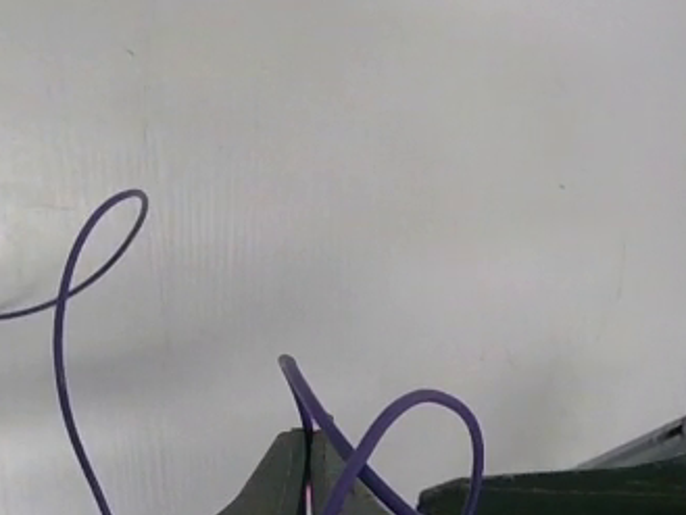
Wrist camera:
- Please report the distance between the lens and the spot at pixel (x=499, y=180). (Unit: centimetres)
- 45.3 centimetres or so.
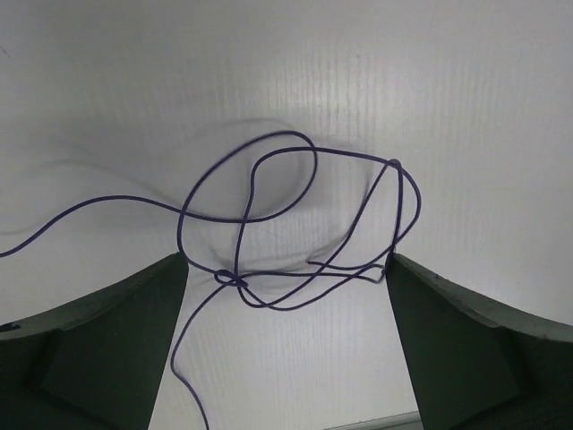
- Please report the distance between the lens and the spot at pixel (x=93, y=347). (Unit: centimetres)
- 8.0 centimetres or so.
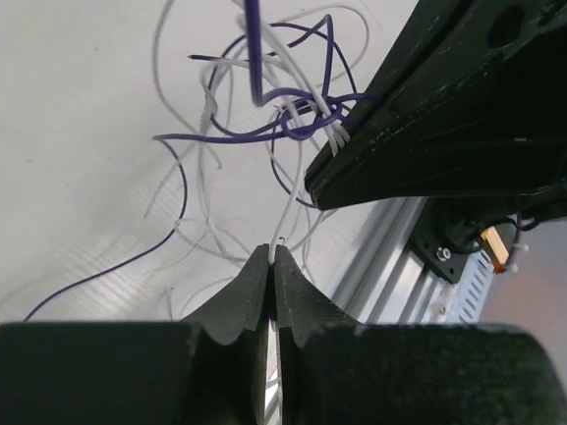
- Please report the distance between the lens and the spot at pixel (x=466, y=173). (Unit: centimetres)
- 11.9 centimetres or so.
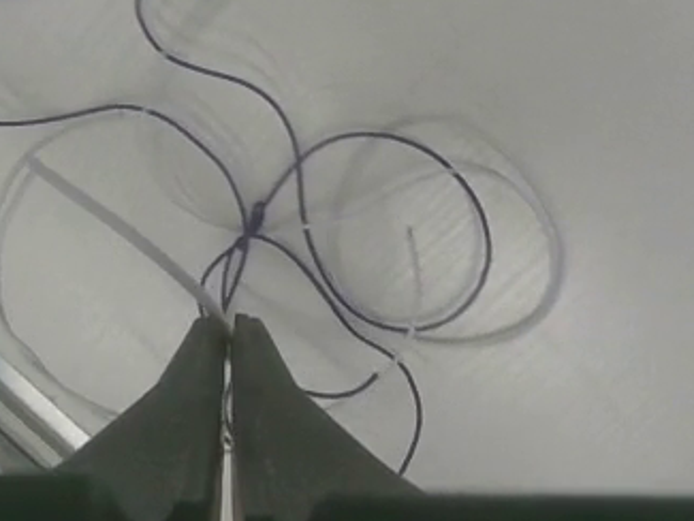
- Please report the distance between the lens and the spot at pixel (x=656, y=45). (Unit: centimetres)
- 33.8 centimetres or so.
